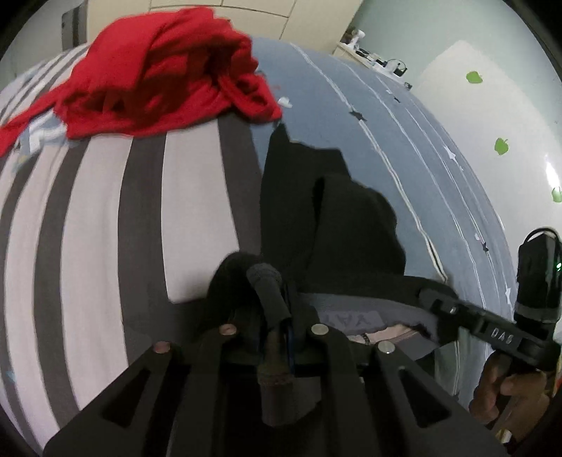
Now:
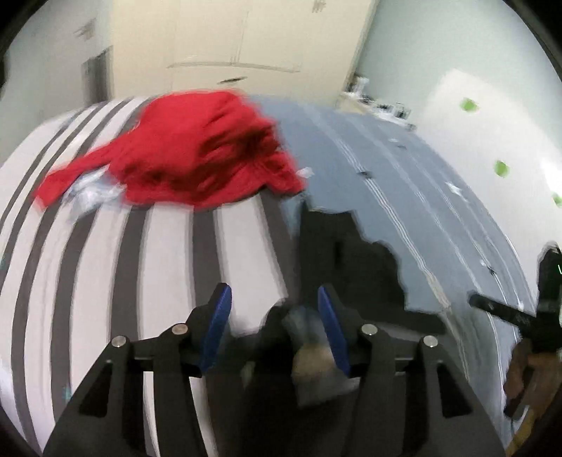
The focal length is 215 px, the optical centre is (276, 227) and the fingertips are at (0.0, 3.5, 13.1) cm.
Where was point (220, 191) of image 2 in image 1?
[170, 115]
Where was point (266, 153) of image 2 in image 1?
[235, 71]
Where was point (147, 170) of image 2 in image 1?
[88, 95]
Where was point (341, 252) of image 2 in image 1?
[323, 195]
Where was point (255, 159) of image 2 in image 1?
[220, 78]
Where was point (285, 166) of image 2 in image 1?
[258, 89]
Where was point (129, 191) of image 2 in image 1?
[71, 125]
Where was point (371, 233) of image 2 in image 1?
[361, 179]
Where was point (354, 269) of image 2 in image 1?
[340, 218]
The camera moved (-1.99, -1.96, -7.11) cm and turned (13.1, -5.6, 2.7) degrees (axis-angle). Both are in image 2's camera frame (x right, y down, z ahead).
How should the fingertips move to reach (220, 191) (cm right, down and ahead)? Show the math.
Match in image 1: (170, 115)
Lens distortion: too large to triangulate
Depth ≈ 29.9 cm
Right of the camera ≈ -8.1 cm
Down from the camera ≈ -5.2 cm
Offset = (right, down, depth) - fingertips = (-8.1, -5.2, 29.9) - (0.0, 3.5, 13.1) = (-8.1, -8.7, 16.8) cm
Would closing now pinch that exact spot? no
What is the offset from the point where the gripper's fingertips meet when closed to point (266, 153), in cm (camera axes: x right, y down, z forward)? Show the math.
Match in image 1: (235, 71)
Lens distortion: too large to triangulate
Depth ≈ 33.0 cm
Right of the camera ≈ -1.6 cm
Down from the camera ≈ -11.9 cm
Offset = (right, down, depth) - fingertips = (-1.6, -11.9, 33.0) - (0.0, 3.5, 13.1) = (-1.6, -15.4, 19.9) cm
Would closing now pinch that exact spot? no
